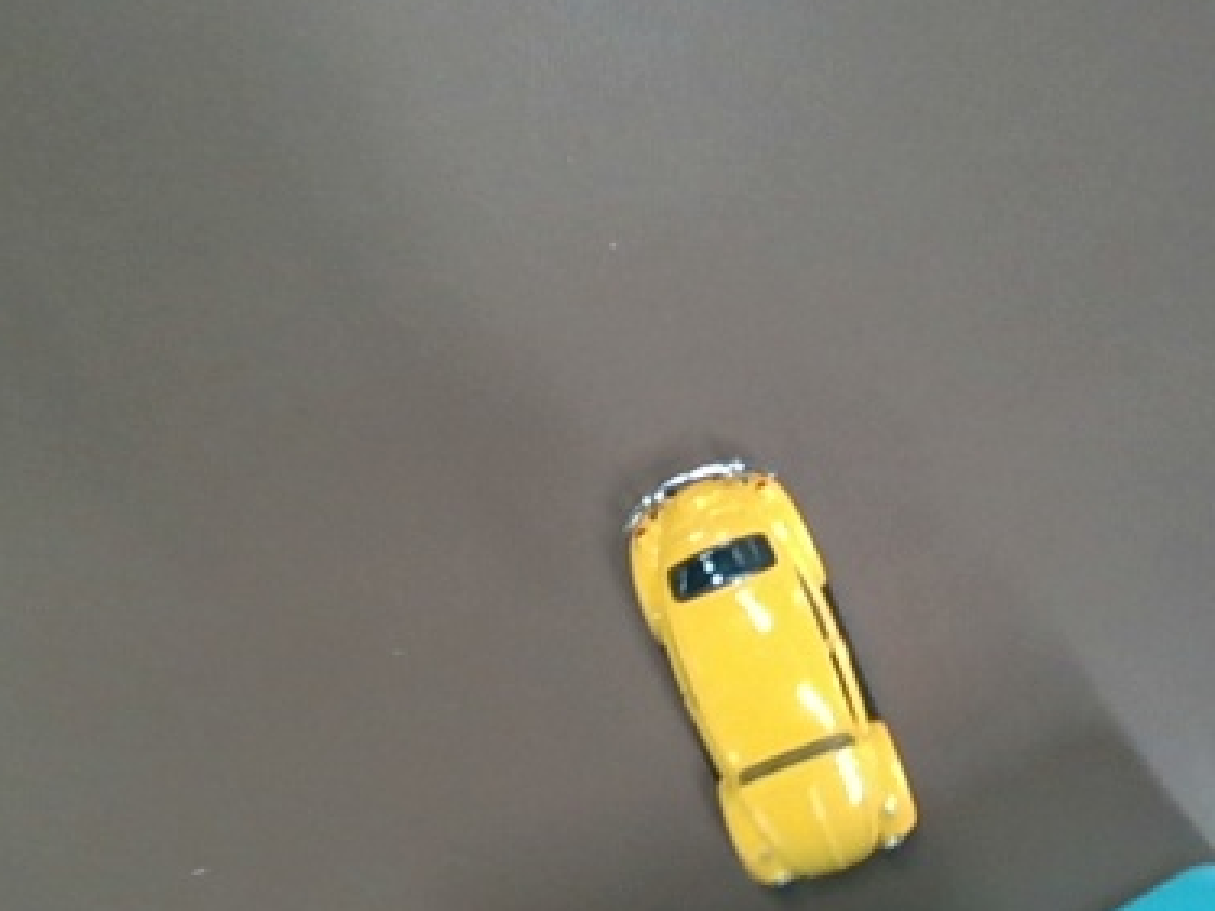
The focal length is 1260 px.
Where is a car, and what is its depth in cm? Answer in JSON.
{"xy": [730, 581], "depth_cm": 30.2}
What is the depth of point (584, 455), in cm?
32.9
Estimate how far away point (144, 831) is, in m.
0.346
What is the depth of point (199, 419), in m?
0.331
